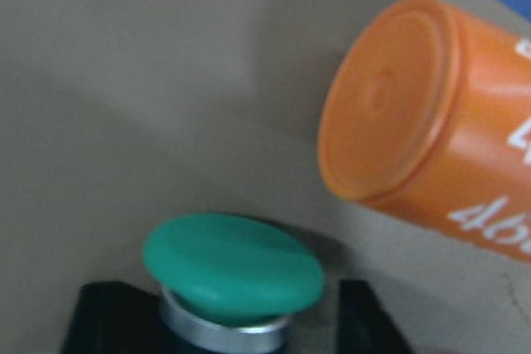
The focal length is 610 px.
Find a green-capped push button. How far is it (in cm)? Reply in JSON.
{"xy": [234, 270], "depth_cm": 12.1}
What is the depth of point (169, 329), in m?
0.127
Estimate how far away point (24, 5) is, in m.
0.138
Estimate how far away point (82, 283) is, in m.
0.149
